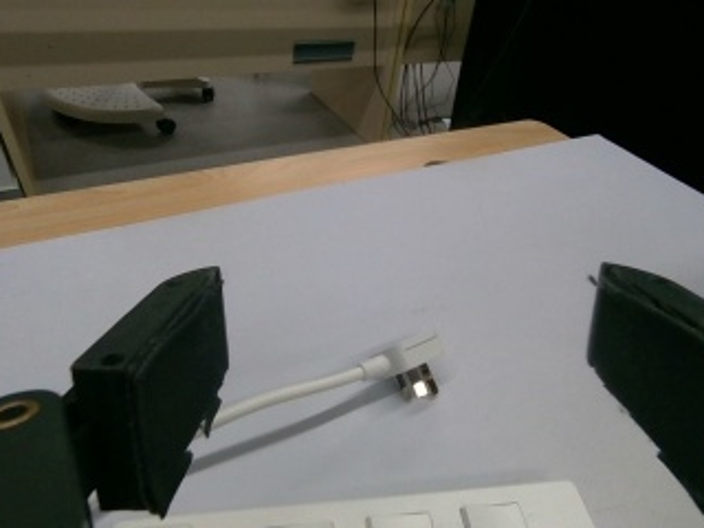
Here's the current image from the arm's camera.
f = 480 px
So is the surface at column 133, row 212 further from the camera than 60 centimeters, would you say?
No.
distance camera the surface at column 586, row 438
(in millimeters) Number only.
282
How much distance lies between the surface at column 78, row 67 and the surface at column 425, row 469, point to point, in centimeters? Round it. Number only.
138
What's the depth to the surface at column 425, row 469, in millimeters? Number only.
257
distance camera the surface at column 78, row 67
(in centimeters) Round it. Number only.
124
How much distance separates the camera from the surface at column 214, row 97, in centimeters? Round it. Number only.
203
